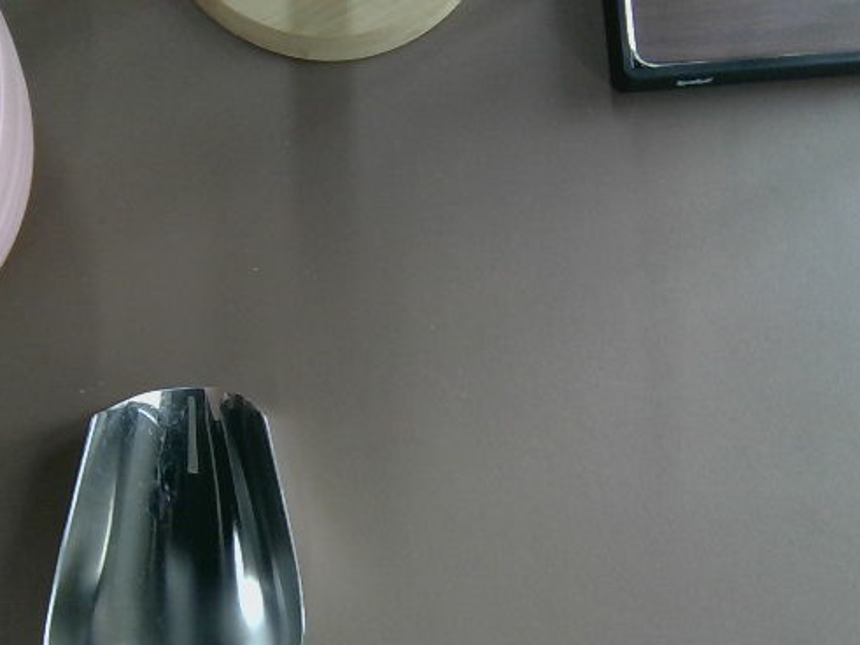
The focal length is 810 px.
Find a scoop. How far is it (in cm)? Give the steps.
Position in the image: (174, 631)
Edge pixels: (54, 590), (302, 636)
Apparent span = √((302 - 54)² + (636 - 590)²) = 252 px
Real span ≈ 9.6 cm
Depth = focal length · real span / apparent span = 810 · 9.6 / 252 = 30.9 cm
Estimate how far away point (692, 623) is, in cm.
36.1
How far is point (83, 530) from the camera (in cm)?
31.7
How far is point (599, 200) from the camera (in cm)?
35.8
